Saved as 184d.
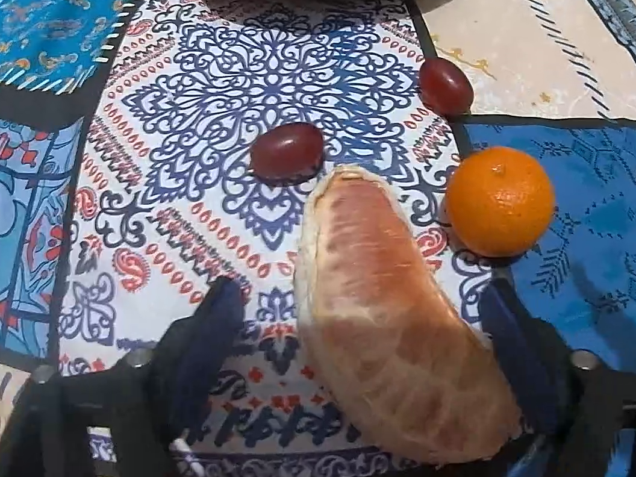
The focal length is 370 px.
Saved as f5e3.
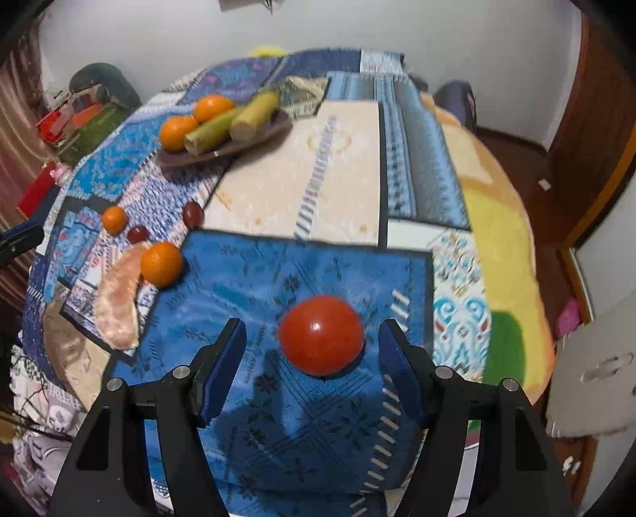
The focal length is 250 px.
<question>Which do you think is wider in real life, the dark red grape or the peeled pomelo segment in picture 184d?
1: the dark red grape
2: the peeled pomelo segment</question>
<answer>2</answer>
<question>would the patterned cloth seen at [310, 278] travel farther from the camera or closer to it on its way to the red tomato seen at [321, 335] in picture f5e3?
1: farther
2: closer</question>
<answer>2</answer>
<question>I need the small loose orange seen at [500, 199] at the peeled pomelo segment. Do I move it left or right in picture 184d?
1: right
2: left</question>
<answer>2</answer>
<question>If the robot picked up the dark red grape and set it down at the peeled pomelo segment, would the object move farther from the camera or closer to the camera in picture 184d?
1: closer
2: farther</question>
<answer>1</answer>
